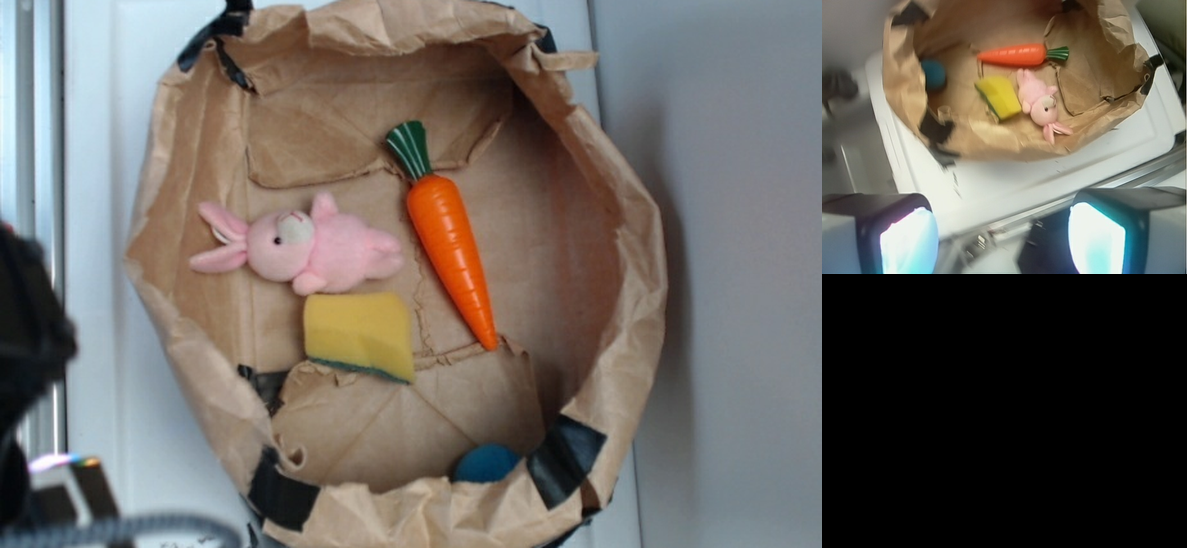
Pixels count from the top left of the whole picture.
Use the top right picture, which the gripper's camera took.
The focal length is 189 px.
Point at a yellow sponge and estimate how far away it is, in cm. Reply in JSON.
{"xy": [998, 98], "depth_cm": 23.9}
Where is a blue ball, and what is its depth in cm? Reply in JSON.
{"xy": [934, 73], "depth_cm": 24.5}
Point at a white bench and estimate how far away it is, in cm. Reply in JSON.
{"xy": [1010, 180], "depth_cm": 26.1}
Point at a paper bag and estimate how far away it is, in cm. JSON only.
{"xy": [899, 74], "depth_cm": 17.3}
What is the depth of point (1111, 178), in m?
0.251
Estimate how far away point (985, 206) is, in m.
0.261
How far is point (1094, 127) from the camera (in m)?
0.139
